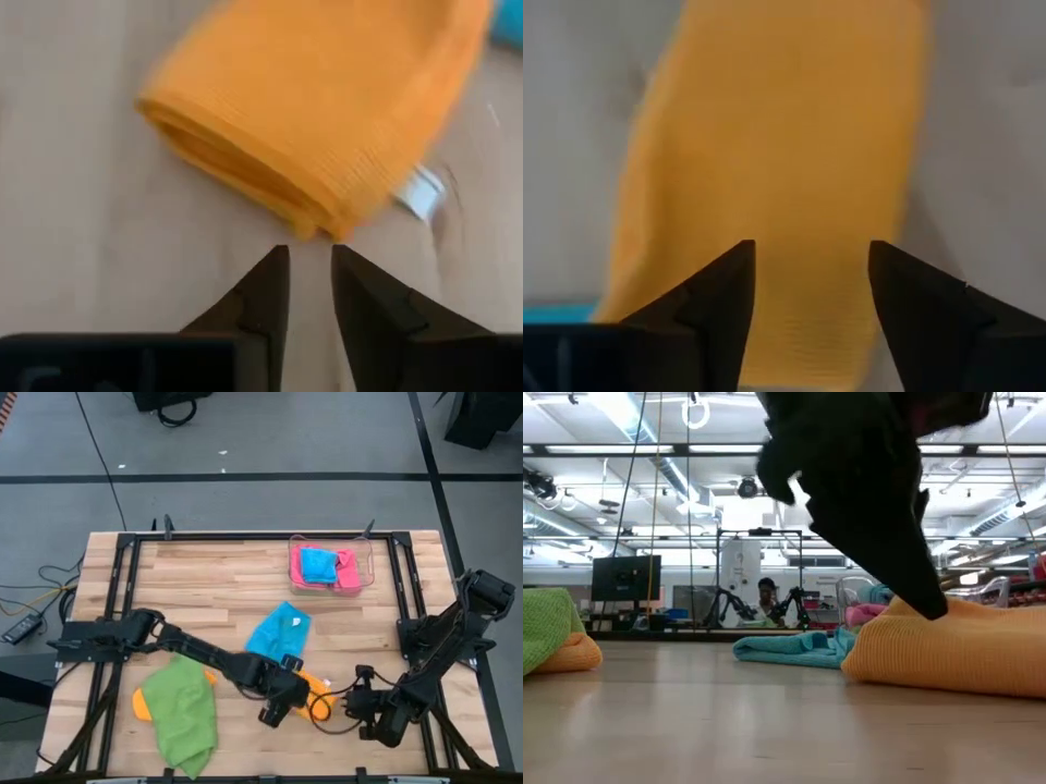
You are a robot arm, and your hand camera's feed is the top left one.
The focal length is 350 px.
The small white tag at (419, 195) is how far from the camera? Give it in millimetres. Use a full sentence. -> The small white tag at (419, 195) lies at roughly 148 mm from the camera.
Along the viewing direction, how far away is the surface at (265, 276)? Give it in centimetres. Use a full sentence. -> Along the camera's viewing axis, the surface at (265, 276) is 8.2 cm out.
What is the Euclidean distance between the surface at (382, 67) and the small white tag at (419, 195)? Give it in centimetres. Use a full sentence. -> The real-world distance between the surface at (382, 67) and the small white tag at (419, 195) is approximately 5.7 cm.
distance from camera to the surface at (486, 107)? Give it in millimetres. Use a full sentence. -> The estimated depth of the surface at (486, 107) from the camera is 165 mm.
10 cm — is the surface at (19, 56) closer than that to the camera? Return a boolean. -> False
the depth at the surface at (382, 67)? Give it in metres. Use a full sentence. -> Along the camera's viewing axis, the surface at (382, 67) is 0.146 m out.
